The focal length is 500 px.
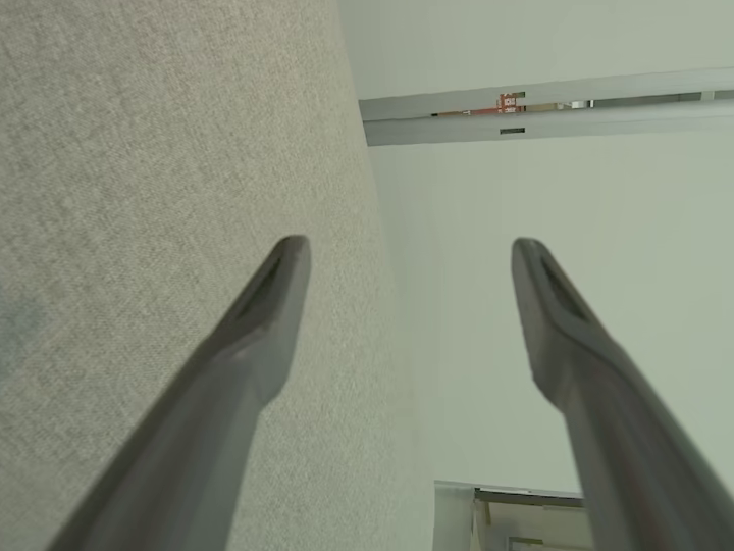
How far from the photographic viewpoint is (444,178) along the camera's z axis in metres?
0.73

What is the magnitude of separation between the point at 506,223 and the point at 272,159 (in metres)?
0.58

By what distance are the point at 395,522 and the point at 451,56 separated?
1.742ft

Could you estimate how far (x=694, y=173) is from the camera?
0.64 metres

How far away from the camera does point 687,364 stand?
83.2 cm

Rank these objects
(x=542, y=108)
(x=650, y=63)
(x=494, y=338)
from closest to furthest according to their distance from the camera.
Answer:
(x=650, y=63) < (x=542, y=108) < (x=494, y=338)

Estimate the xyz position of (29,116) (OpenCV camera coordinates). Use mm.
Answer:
(-85, -40, 124)

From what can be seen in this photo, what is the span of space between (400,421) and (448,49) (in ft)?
1.49

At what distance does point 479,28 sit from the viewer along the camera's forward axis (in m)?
0.59

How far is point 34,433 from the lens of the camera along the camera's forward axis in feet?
0.44

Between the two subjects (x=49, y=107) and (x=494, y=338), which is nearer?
(x=49, y=107)

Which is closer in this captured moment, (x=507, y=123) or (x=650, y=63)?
(x=650, y=63)

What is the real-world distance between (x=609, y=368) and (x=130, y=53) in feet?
0.52

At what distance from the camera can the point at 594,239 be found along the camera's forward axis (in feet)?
2.40

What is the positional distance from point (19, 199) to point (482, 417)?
100.5 centimetres

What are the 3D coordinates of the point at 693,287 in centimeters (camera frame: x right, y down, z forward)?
(50.6, 1.9, 74.3)

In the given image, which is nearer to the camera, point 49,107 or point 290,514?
point 49,107

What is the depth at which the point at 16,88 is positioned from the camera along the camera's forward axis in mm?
120

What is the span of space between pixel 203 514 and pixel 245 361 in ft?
0.07

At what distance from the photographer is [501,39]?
58.9 centimetres

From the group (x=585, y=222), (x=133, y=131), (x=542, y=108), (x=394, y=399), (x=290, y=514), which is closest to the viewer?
(x=133, y=131)

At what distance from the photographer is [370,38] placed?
62.6 cm

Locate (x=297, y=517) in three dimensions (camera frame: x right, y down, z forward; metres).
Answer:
(-0.035, 0.122, 0.266)
